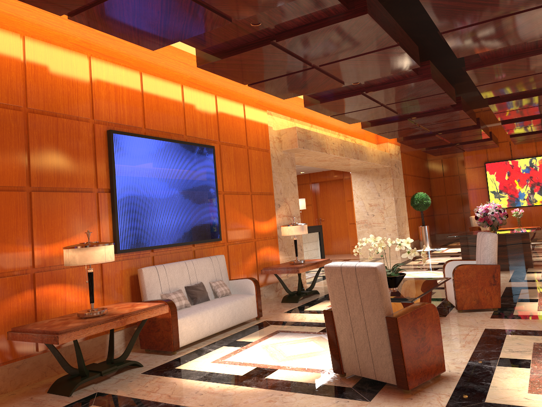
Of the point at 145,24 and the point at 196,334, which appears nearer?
the point at 145,24

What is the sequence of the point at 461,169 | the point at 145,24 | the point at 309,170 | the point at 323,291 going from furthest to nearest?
the point at 461,169 > the point at 309,170 > the point at 323,291 > the point at 145,24

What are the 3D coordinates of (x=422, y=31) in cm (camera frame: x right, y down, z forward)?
(243, -245, 750)

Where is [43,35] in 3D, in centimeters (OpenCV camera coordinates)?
(-242, -159, 499)

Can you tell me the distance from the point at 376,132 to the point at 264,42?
6.67m

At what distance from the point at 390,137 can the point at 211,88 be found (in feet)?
20.6

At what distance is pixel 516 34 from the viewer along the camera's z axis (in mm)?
5522

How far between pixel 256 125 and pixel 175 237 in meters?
3.02

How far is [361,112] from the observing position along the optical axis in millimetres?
8927

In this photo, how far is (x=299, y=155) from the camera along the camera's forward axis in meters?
10.2

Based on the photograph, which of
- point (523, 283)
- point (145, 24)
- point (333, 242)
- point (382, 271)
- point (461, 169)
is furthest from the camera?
point (461, 169)

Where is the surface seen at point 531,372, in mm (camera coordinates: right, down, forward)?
(2029, 1461, 3657)

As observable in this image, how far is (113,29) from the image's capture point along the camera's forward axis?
445 cm

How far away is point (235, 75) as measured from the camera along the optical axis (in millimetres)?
6124

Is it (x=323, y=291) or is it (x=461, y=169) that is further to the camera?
(x=461, y=169)

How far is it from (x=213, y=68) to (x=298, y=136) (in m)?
3.66

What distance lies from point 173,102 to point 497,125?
47.2 ft

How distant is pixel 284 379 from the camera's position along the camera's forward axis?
399 centimetres

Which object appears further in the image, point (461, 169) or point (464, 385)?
point (461, 169)

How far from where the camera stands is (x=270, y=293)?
830 cm

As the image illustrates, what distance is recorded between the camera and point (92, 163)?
209 inches

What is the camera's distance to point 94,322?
162 inches

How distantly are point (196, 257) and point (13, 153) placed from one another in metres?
2.87
